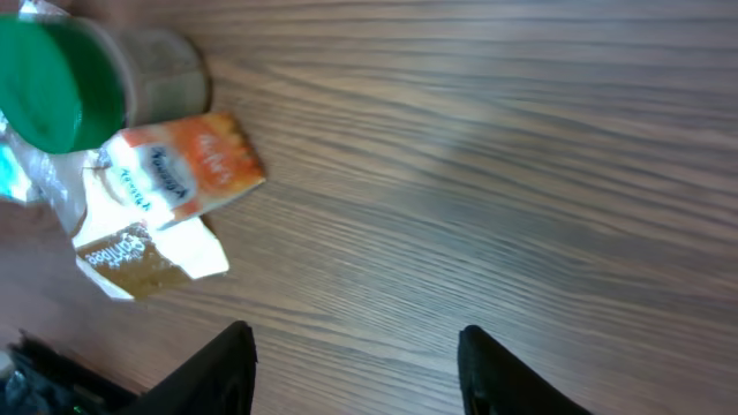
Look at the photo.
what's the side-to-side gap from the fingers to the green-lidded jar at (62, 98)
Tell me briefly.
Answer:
Roughly 14.3cm left.
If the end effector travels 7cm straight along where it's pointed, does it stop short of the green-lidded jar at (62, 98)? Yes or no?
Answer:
Yes
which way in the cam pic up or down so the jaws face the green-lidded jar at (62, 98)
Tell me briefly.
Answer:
Up, toward the green-lidded jar at (62, 98).
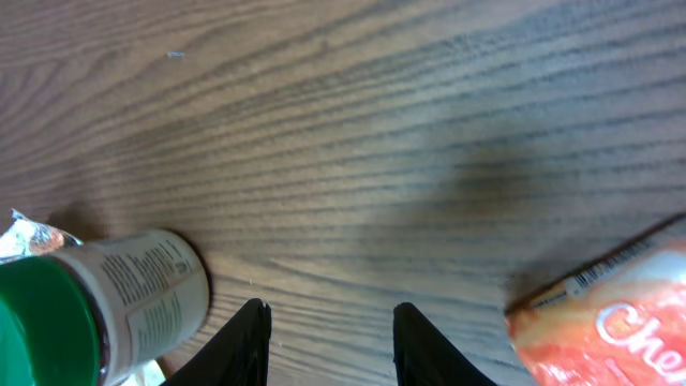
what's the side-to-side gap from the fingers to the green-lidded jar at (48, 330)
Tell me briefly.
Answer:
Roughly 10.3cm left.
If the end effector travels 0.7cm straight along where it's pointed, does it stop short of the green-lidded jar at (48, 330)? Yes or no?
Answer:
Yes
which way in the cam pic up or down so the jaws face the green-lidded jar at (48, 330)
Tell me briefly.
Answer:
Down, toward the green-lidded jar at (48, 330).
